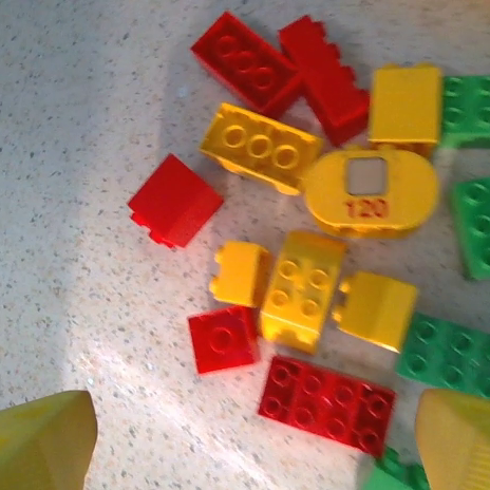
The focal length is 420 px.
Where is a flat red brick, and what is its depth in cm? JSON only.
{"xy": [328, 402], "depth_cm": 20.2}
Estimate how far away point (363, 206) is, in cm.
20.0
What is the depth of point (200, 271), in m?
0.249
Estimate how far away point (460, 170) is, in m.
0.222
